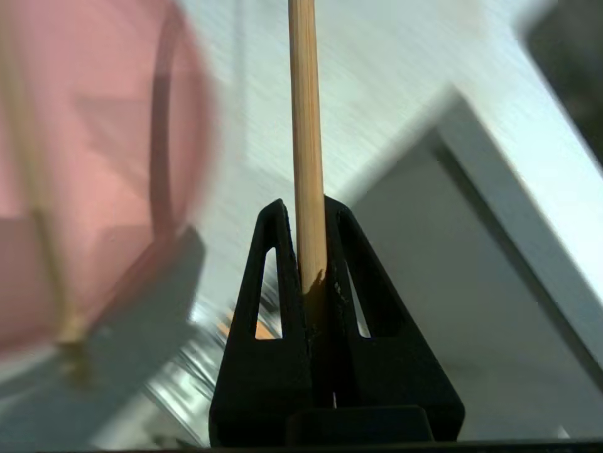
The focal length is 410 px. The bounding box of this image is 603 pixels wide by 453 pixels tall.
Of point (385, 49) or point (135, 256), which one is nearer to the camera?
point (135, 256)

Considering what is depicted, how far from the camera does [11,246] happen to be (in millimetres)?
167

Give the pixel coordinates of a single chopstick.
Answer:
(305, 126)

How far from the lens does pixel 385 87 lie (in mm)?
275

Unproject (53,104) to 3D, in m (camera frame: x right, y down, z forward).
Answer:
(-0.116, -0.057, 0.184)

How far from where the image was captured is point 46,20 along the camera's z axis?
0.186 metres

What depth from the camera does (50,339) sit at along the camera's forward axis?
153 mm

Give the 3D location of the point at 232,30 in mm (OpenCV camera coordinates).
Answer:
(-40, -113, 235)

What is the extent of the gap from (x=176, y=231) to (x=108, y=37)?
101mm

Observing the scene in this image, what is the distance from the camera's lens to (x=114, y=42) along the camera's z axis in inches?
7.74

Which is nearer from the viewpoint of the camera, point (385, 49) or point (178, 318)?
point (178, 318)

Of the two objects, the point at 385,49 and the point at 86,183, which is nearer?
the point at 86,183

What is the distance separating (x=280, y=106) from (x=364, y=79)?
6.6 centimetres

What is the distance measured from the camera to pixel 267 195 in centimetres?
22.4

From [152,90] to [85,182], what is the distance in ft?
0.185

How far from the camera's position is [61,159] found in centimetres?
18.2

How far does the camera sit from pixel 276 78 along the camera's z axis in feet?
0.788

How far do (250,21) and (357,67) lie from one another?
0.073 metres
